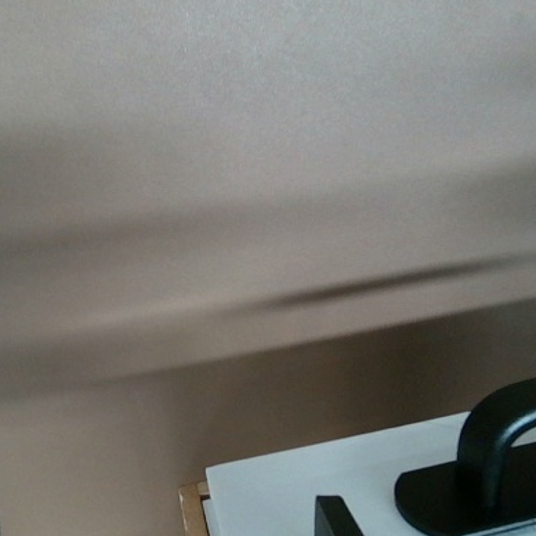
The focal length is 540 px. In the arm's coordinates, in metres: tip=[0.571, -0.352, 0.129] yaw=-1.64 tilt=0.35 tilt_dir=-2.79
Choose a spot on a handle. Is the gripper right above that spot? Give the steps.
Handle: at (513, 410)
Going straight down, the gripper lands at: (135, 325)
Error right in the picture ≈ 0.107 m
Error up in the picture ≈ 0.026 m (measured in the arm's xy plane; from this camera angle, the point appears below the landing spot)
Picture right, in the arm's axes = (cos(yaw), sin(yaw)) = (cos(-1.64), sin(-1.64)) = (-0.069, -0.998)
Picture up, in the arm's axes = (-sin(yaw), cos(yaw)) = (0.998, -0.069)
Move = error right × picture right + error up × picture up = 0.107 × (-0.069, -0.998) + 0.026 × (0.998, -0.069) = (0.019, -0.109) m
New position = tip + move = (0.571, -0.352) + (0.019, -0.109) = (0.590, -0.461) m
Distance to move = √(0.019² + (-0.109)²) = 0.111 m
Lined up (within 0.02 m)? 0.111 ≥ 0.02, so no
